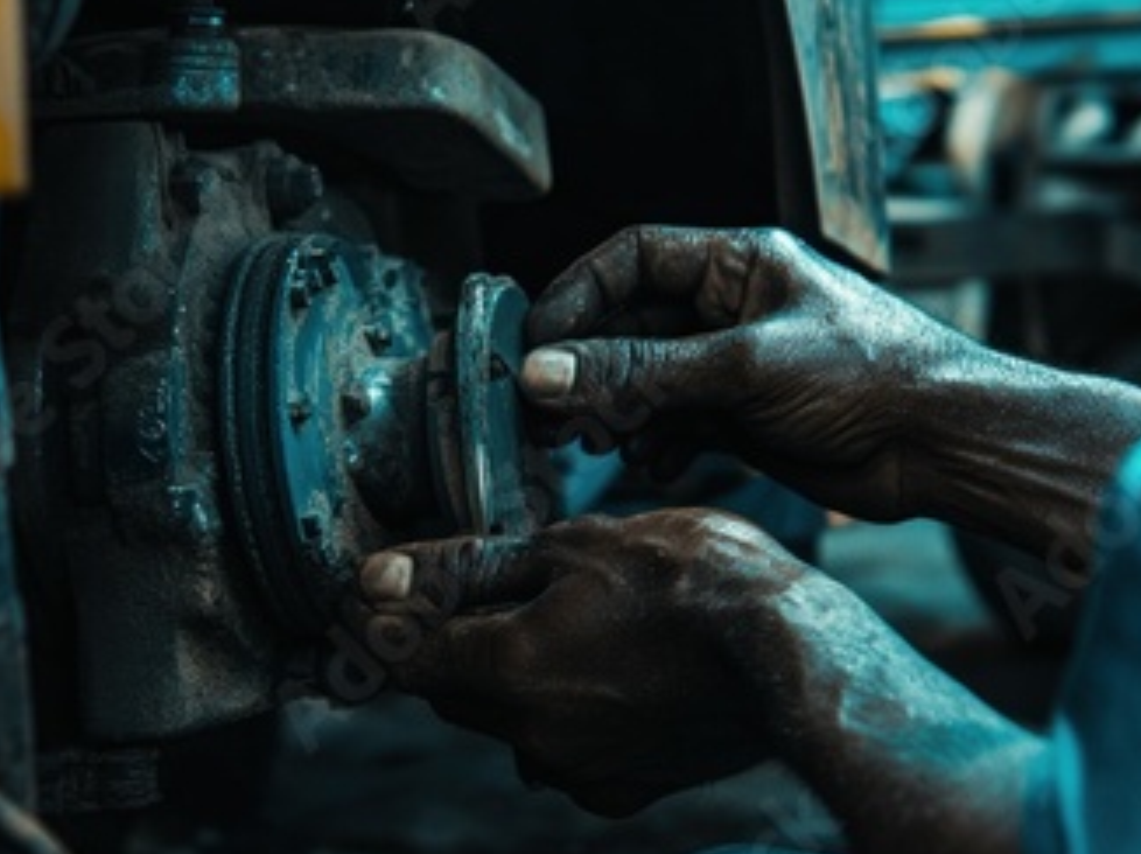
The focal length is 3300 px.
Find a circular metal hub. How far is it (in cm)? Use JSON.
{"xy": [365, 418], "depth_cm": 136.1}
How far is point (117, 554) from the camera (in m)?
1.287
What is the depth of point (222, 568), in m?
1.300
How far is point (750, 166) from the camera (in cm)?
165.8
